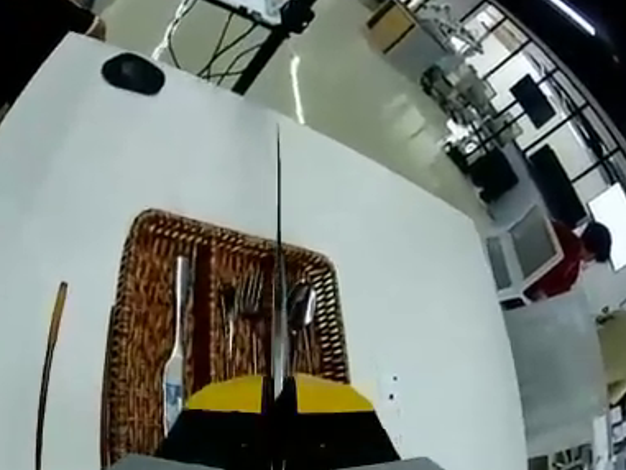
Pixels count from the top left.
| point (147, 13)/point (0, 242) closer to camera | point (0, 242) |
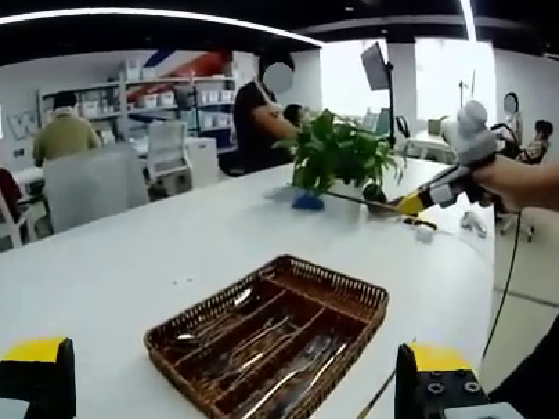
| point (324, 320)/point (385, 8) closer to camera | point (324, 320) |
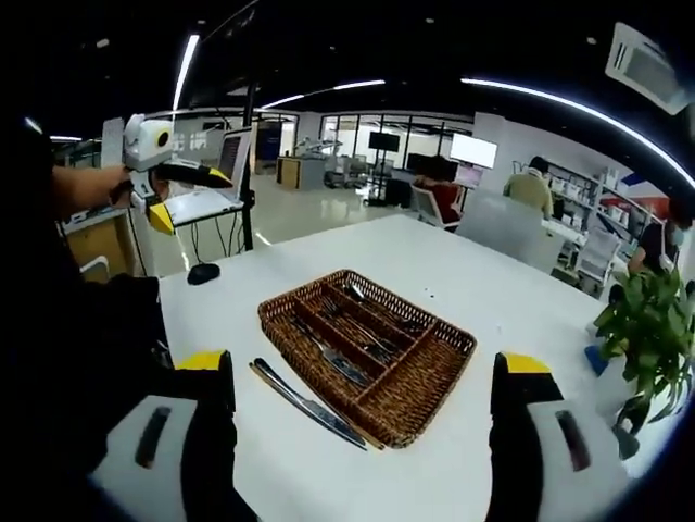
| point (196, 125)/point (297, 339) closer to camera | point (297, 339) |
